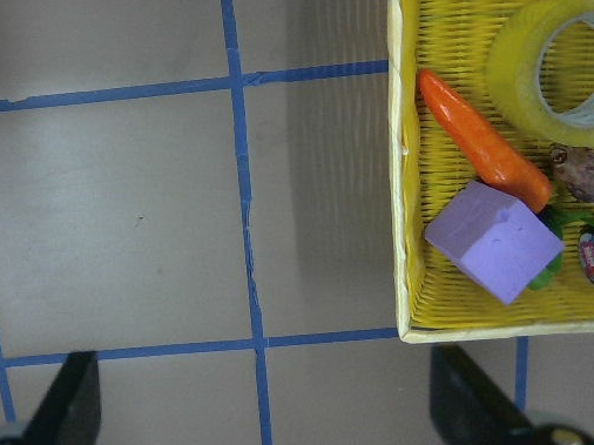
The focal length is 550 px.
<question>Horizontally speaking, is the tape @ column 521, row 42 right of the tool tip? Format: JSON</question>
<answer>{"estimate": true}</answer>
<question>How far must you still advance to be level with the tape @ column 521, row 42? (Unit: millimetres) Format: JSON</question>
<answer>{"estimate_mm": 242}</answer>
